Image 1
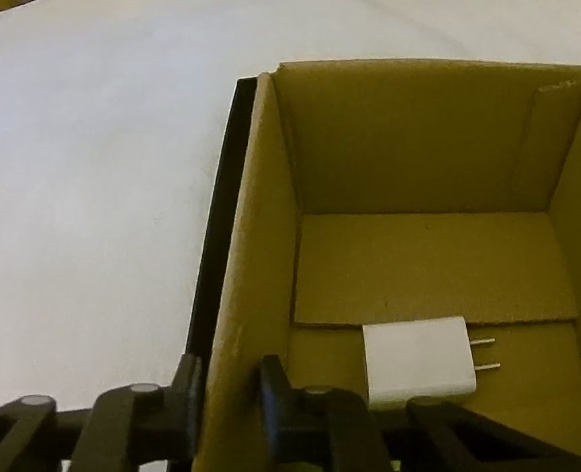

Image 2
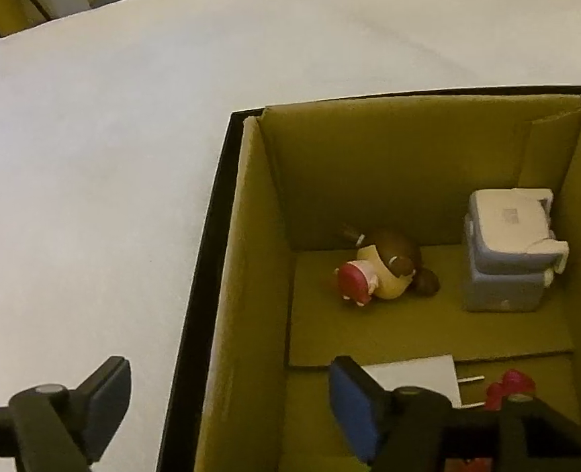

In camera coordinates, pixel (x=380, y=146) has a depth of 209 millimeters.
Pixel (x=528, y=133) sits 198 millimeters from the camera.
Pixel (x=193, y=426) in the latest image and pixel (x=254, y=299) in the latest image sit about 81 millimeters from each other.
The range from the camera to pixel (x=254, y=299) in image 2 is 174 millimeters.
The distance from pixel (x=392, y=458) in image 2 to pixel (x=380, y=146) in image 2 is 154 millimeters.
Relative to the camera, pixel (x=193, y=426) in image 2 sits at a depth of 214 millimeters.
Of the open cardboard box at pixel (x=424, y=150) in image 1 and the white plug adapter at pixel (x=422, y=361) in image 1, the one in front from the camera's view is the white plug adapter.
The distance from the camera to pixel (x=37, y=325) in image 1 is 260 millimeters.
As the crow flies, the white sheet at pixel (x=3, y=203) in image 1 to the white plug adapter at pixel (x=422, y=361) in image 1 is 313 millimeters.
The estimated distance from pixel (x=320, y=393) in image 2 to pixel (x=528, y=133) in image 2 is 146 millimeters.
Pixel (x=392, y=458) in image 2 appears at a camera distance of 75 millimeters.
